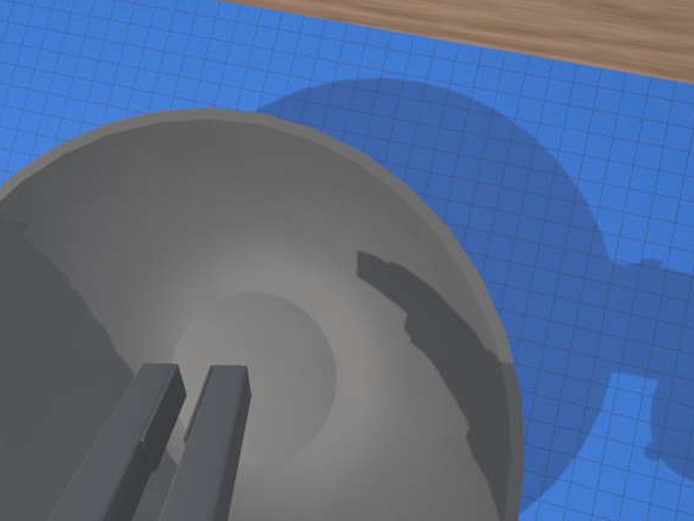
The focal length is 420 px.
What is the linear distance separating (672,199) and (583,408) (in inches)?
3.28

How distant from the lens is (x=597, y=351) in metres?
0.154

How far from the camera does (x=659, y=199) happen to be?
15.6 cm

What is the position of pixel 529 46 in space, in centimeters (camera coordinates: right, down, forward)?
(7.1, -8.3, 16.3)

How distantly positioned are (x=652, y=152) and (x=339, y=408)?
15.0cm

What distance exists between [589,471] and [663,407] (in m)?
0.034

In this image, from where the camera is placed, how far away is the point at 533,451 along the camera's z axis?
15.4 centimetres

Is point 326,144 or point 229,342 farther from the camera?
point 229,342

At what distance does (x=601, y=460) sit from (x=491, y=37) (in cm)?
16.2

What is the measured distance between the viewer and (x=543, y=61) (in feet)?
0.531

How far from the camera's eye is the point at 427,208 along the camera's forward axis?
101 millimetres

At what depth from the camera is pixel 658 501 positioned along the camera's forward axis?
15.0 cm

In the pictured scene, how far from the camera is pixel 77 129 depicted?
173 millimetres

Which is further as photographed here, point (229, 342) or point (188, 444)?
point (229, 342)

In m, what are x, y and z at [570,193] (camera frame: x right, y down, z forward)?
(0.084, -0.025, 0.158)

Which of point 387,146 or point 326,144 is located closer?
point 326,144

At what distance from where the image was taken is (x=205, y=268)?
15.9 cm
